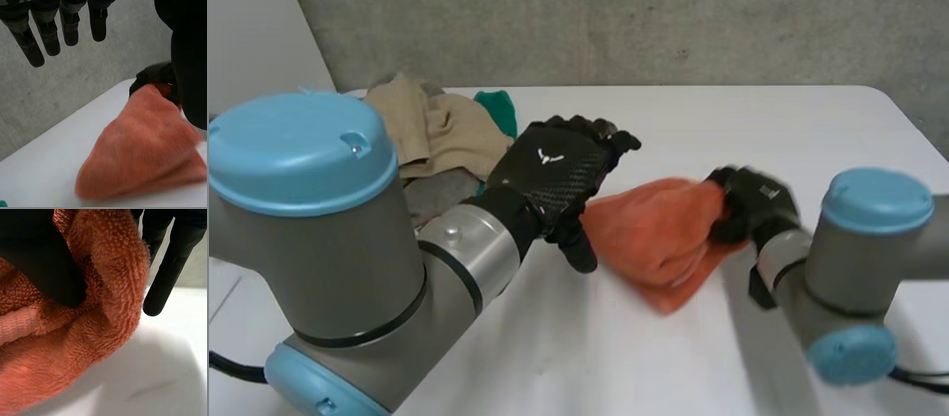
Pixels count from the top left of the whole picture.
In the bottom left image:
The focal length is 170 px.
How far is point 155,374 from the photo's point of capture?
0.14 metres

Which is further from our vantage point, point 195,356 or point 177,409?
point 195,356

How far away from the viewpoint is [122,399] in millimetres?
116

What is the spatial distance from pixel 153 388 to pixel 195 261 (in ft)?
1.73

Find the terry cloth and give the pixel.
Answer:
[28, 351]

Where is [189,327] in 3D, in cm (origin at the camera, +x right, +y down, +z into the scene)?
(11.7, 2.1, 23.1)

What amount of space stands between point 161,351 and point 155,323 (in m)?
0.07

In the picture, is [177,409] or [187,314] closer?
[177,409]

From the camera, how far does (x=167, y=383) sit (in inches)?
5.17

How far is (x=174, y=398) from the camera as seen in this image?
0.12 metres

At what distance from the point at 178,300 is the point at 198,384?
274 millimetres

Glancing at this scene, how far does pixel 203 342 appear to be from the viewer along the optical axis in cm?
19.3

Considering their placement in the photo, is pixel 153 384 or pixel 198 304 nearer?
pixel 153 384

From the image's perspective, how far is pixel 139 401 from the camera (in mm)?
115

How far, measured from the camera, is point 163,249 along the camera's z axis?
0.54m

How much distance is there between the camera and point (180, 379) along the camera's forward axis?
0.14m

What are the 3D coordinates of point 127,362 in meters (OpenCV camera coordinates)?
(0.021, 0.046, 0.156)

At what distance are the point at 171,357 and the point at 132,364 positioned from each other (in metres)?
0.04
